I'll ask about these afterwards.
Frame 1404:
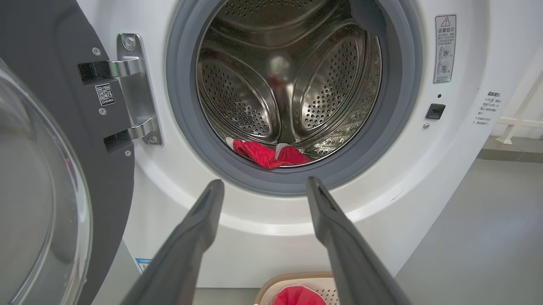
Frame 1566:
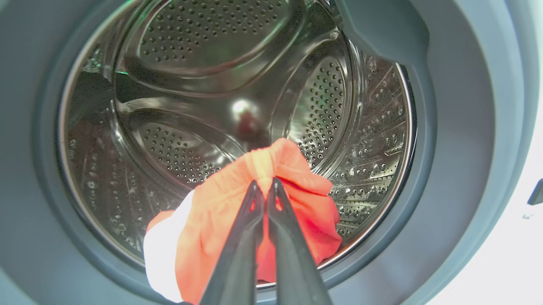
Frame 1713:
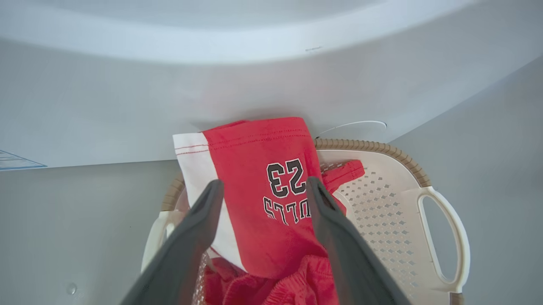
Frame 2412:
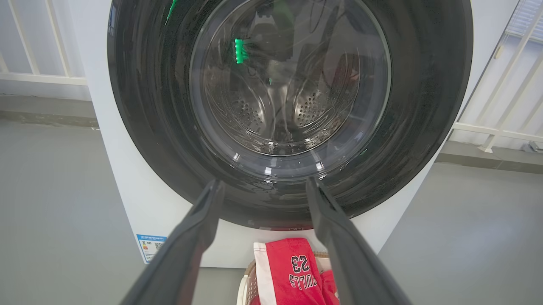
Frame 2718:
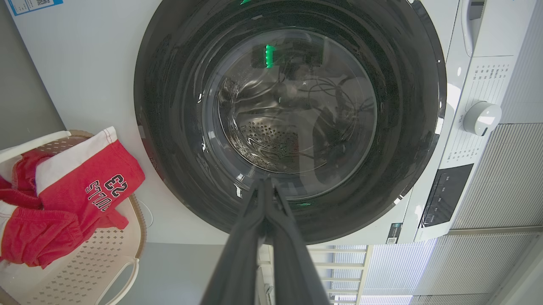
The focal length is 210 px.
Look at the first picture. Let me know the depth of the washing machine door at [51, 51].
144 mm
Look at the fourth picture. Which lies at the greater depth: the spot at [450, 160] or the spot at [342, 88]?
The spot at [450, 160]
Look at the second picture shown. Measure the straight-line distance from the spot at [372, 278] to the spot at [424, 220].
75 mm
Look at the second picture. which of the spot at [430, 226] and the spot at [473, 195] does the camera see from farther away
The spot at [430, 226]
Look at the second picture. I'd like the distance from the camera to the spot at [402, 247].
179 mm
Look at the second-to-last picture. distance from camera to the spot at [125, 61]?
228 mm
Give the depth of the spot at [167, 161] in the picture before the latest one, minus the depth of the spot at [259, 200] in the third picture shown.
122 mm
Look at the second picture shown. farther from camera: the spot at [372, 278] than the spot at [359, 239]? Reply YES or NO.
NO
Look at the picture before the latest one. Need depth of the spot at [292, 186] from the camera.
358 mm
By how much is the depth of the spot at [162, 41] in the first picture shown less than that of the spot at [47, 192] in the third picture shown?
55 mm
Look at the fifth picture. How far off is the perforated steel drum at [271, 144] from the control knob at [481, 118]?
338 mm
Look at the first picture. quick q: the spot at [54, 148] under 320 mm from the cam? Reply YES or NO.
YES
